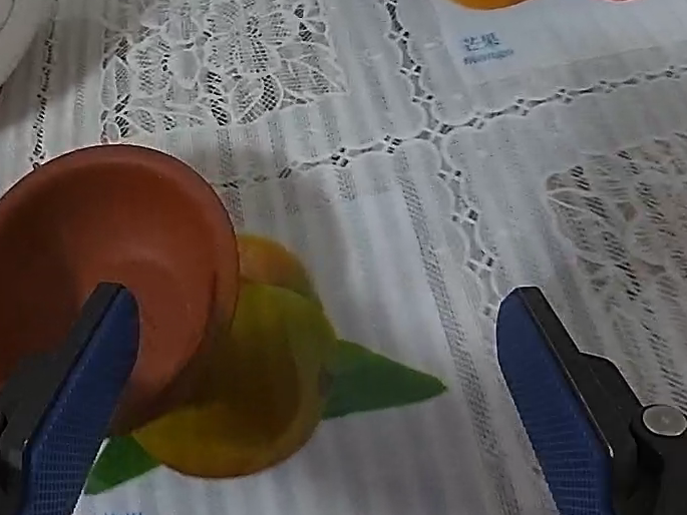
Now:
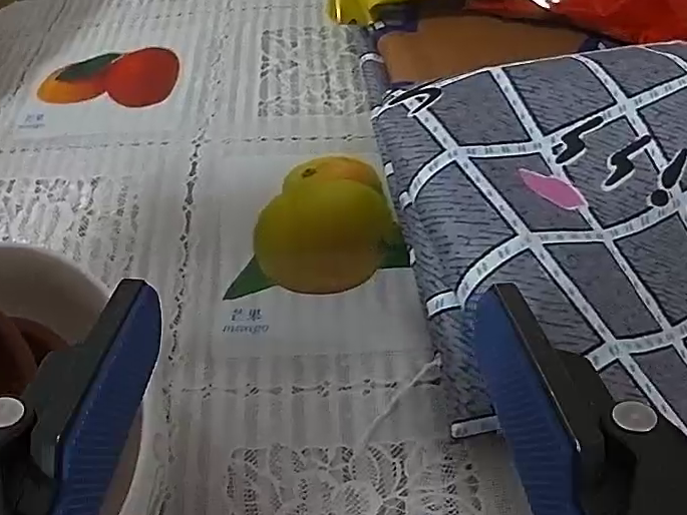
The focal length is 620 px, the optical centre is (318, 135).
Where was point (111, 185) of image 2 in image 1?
out of view
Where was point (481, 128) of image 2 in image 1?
out of view
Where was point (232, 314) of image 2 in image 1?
out of view
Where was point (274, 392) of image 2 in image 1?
out of view
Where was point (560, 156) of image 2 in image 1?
out of view
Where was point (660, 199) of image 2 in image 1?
out of view
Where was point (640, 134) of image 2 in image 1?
out of view
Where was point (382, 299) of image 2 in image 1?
out of view
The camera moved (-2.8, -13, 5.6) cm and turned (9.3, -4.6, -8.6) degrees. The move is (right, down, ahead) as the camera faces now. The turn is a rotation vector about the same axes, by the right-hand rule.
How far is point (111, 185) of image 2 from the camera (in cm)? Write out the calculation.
Match in image 1: out of view, so can't triangulate
Depth ≈ 26.8 cm
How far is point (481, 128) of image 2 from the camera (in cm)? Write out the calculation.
Match in image 1: out of view, so can't triangulate
Depth ≈ 21.5 cm
